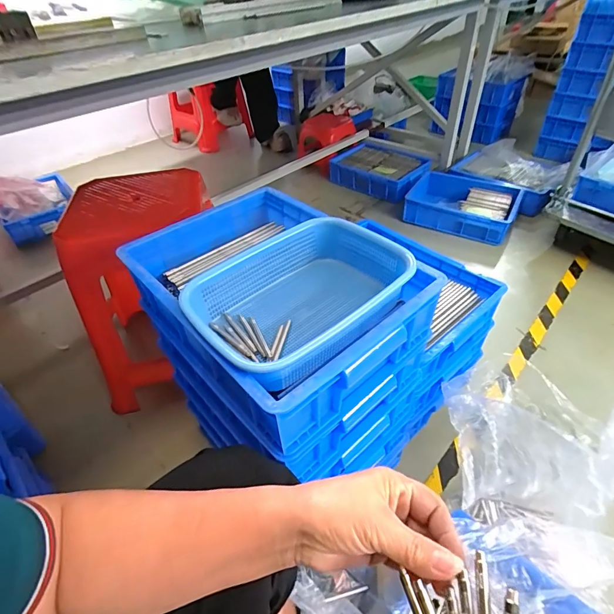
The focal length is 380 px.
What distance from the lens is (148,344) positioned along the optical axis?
1231mm

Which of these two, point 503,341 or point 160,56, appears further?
point 503,341

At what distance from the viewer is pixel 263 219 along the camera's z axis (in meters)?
0.717

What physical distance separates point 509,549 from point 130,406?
83.0 centimetres

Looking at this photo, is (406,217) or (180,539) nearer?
(180,539)

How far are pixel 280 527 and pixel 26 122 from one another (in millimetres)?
665

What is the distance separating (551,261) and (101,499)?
4.886ft

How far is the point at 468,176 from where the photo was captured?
1636 mm

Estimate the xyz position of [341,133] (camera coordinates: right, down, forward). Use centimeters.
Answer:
(17.5, -88.3, 193.4)

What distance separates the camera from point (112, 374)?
2.854 feet

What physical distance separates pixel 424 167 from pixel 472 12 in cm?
56.3

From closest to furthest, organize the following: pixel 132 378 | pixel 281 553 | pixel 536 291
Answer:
pixel 281 553 → pixel 132 378 → pixel 536 291

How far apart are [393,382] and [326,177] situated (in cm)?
151.5

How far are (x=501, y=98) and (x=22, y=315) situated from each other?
2.408 meters

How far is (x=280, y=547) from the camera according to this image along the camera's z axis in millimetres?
276

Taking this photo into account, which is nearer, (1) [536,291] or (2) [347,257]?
(2) [347,257]

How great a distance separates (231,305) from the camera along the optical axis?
1.815 feet

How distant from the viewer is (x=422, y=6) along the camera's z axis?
1.025 metres

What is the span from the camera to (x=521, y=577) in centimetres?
45.0

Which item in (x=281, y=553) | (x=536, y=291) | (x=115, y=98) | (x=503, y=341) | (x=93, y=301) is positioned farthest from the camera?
(x=536, y=291)

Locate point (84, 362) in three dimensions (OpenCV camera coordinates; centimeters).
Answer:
(-61.3, 15.3, 104.9)

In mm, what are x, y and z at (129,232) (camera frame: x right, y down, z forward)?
(-333, -139, 713)

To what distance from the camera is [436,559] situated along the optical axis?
0.250 meters
